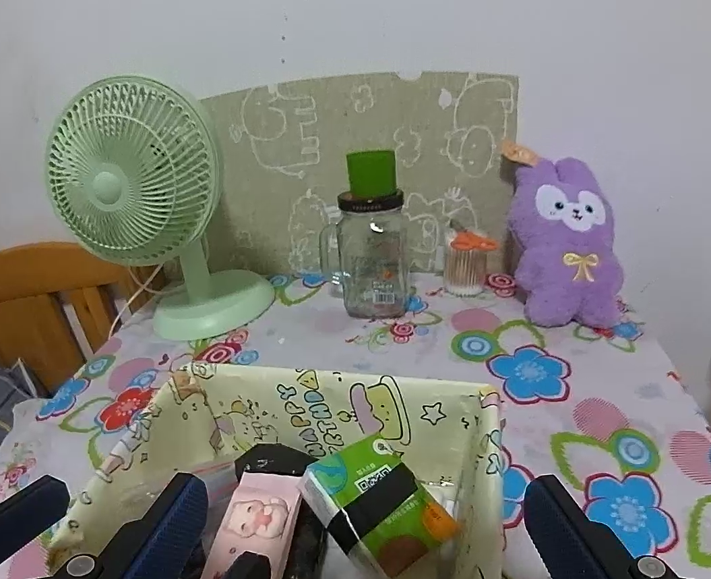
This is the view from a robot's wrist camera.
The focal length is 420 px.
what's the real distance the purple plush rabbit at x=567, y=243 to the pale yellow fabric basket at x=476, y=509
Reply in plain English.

About 355 millimeters apart.

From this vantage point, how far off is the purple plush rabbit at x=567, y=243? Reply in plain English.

The depth is 415 millimeters.

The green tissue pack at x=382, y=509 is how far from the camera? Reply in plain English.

Approximately 180 millimeters.

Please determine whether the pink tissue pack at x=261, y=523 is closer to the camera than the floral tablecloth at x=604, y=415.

Yes

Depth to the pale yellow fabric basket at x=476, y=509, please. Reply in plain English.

The depth is 148 millimeters.

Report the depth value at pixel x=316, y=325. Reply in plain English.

Roughly 472 millimeters from the viewpoint.

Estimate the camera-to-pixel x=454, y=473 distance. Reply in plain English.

About 226 millimeters.

